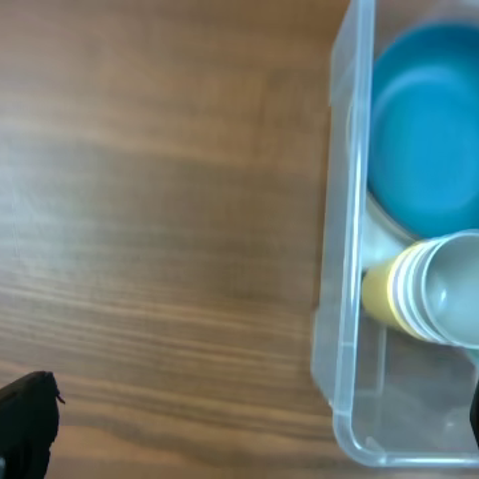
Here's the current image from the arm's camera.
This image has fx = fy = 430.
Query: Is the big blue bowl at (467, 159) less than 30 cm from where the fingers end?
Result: No.
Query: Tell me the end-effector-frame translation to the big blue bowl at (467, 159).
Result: Right: 20.0 cm, down: 4.5 cm, forward: 35.4 cm.
